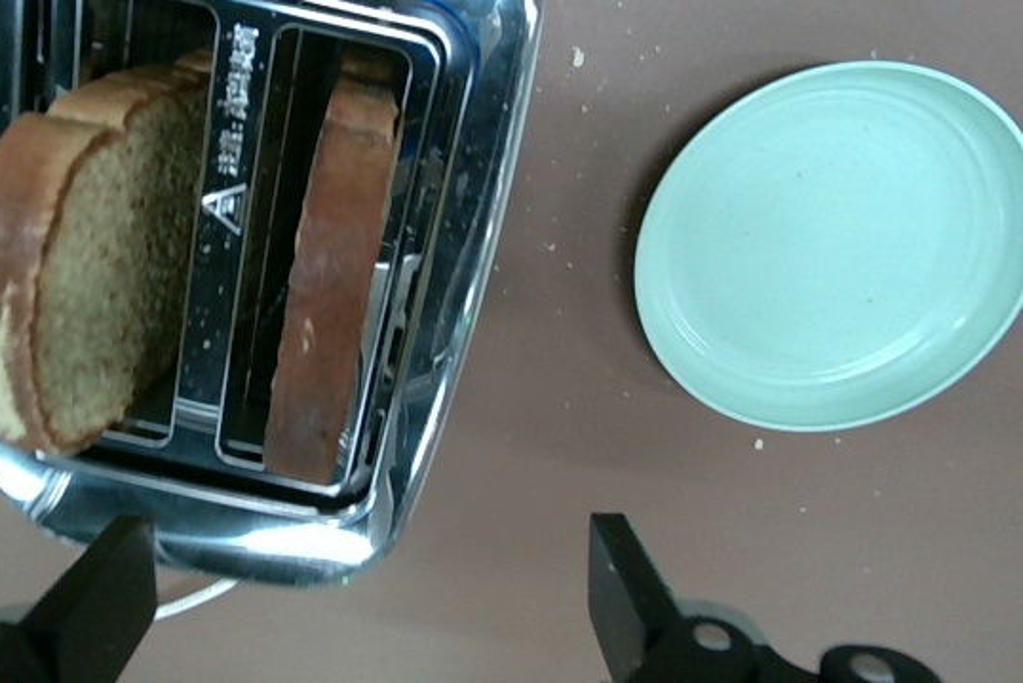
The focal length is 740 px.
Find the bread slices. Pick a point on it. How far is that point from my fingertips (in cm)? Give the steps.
Where the fingertips would meet: pixel (374, 528), depth ≈ 16.4 cm
Bread slices: pixel (92, 271), depth ≈ 19.3 cm
Forward = object depth − fingertip depth = 19.3 − 16.4 = 2.9 cm
Right of the fingertips ≈ -7.6 cm
Down from the fingertips ≈ -5.7 cm
Total distance = √(forward² + right² + down²) = √(2.9² + (-7.6)² + (-5.7)²) = 9.9 cm
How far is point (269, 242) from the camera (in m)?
0.220
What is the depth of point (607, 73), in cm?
36.7
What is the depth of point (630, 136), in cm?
37.6
